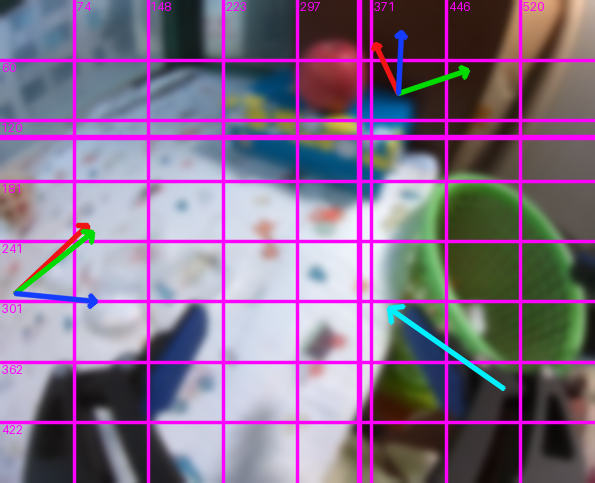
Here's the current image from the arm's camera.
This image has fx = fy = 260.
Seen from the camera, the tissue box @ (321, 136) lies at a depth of 0.27 m.
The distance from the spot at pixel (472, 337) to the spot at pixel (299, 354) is 0.14 m.
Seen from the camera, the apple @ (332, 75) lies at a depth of 0.23 m.
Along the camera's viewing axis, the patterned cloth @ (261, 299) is 0.23 m out.
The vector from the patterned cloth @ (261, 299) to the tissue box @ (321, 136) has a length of 0.18 m.
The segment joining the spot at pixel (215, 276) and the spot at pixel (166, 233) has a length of 0.09 m.
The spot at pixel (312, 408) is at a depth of 0.18 m.
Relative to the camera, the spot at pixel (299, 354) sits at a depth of 0.20 m.
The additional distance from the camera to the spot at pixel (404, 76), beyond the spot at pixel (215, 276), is 0.06 m.
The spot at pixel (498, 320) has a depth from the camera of 0.33 m.
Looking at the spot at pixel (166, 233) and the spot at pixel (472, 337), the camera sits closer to the spot at pixel (472, 337).
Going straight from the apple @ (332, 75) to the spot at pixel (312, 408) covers 0.30 m.
